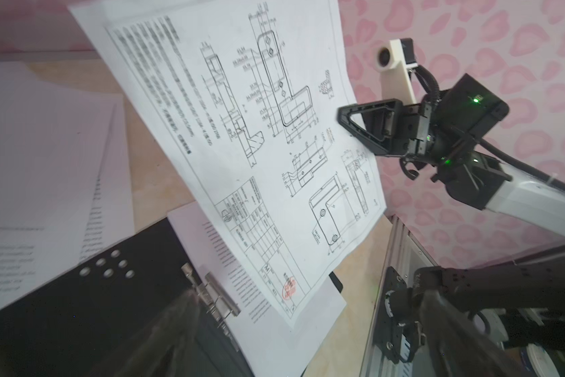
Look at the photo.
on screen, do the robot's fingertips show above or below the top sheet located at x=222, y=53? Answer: In the image, the robot's fingertips are below the top sheet located at x=222, y=53.
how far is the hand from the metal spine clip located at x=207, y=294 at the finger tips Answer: The gap from the gripper tips to the metal spine clip located at x=207, y=294 is around 28.8 cm.
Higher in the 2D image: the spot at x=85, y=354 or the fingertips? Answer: In the 2D image, the fingertips appear higher than the spot at x=85, y=354.
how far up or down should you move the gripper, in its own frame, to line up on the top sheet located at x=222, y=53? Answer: The up/down move of the end effector in its own frame that lines it up with the top sheet located at x=222, y=53 is 8.8 cm up.
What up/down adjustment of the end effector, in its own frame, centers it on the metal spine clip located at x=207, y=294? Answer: The gripper's vertical error to the metal spine clip located at x=207, y=294, expressed in its own frame, is 19.8 cm down.
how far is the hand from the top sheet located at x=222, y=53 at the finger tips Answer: The gap from the gripper tips to the top sheet located at x=222, y=53 is around 16.8 cm.
